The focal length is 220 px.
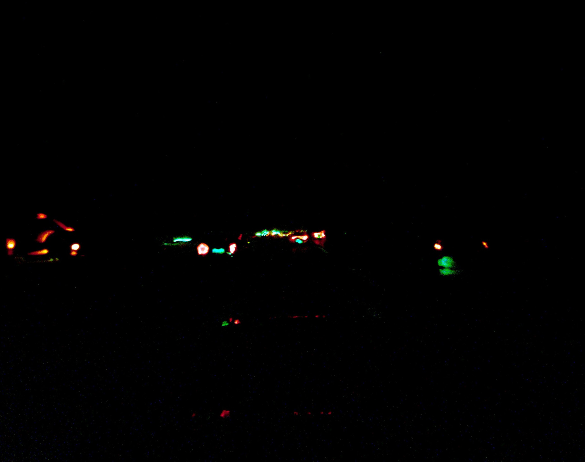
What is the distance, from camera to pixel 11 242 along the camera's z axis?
520 cm

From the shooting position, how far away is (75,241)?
21.9ft

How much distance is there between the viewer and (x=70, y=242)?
21.4ft

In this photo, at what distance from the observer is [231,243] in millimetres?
8490

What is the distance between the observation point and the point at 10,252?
5155 millimetres

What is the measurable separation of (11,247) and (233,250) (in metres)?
5.41

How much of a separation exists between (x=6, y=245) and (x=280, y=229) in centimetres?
5609

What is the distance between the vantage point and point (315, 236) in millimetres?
38081

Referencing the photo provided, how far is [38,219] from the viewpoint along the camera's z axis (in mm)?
5830

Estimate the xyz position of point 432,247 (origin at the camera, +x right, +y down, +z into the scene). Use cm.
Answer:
(356, 47, 575)

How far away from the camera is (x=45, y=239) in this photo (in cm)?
591

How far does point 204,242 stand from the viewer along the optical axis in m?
8.21

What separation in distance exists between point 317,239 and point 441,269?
32818 millimetres

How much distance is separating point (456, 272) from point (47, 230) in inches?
409

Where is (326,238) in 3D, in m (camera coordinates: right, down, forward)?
(5.09, 1.47, 37.94)

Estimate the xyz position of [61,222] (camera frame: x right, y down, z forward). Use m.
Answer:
(-6.86, -0.21, 6.37)
